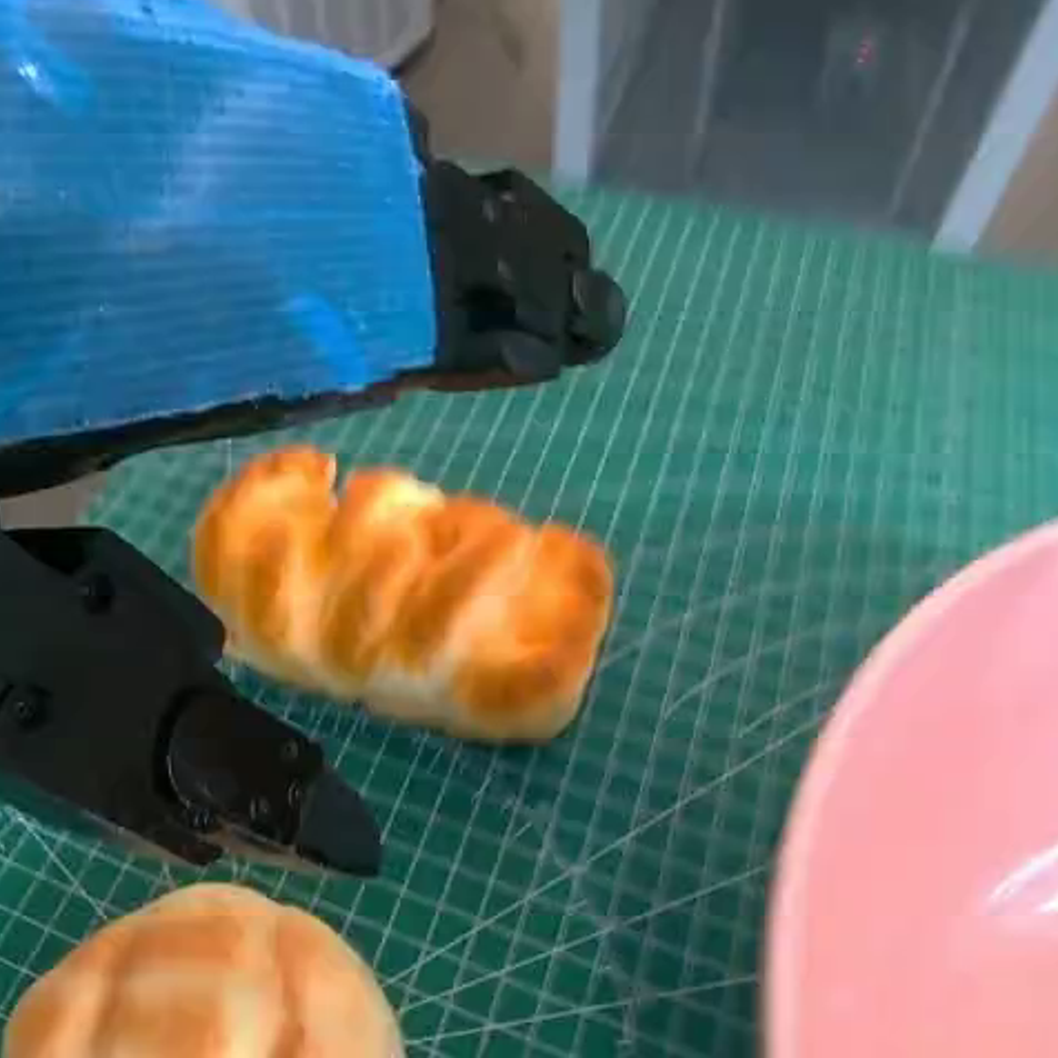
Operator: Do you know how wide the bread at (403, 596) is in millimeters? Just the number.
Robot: 59
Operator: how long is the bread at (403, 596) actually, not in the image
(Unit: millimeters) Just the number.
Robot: 109
